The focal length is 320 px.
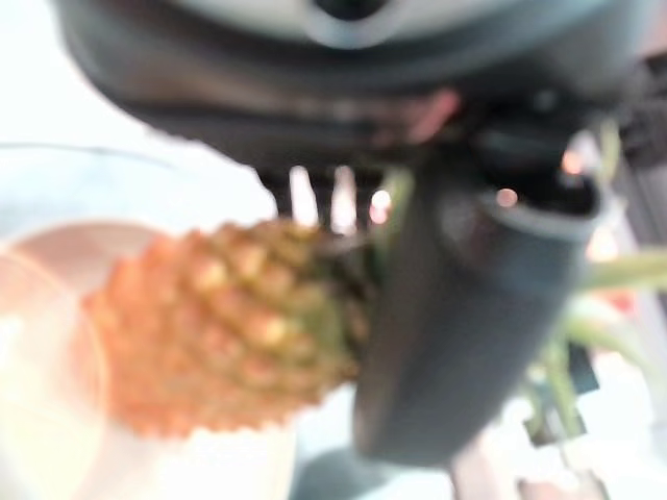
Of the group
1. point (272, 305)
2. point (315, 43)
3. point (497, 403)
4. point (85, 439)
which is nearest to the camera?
point (315, 43)

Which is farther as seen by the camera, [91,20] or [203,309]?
[203,309]

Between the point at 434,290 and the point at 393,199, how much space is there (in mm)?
48

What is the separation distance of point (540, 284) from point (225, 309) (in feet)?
0.255

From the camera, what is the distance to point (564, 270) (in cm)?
4.5

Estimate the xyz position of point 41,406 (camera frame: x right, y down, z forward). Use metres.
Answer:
(-0.127, 0.060, 0.129)

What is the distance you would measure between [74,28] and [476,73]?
55mm

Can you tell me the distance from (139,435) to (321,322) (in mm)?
116

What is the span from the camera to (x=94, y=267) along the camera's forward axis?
142 millimetres

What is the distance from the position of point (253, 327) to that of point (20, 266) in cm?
11.7

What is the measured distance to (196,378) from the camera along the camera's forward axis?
105 millimetres

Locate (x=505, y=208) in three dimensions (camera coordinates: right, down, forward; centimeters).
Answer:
(2.1, -0.7, 4.3)

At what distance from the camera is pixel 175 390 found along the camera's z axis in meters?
0.113

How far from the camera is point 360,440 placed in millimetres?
82

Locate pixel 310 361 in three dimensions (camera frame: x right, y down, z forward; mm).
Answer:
(-11, 29, 93)

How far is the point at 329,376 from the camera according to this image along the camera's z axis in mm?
95

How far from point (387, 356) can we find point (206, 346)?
0.058 m

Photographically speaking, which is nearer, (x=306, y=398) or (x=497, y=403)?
(x=497, y=403)

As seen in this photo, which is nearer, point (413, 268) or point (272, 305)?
point (413, 268)

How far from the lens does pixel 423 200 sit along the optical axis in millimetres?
52

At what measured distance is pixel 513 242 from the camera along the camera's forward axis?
4.3 centimetres

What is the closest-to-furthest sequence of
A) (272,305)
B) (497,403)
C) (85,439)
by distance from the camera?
(497,403)
(272,305)
(85,439)

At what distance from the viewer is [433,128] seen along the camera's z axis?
50 millimetres
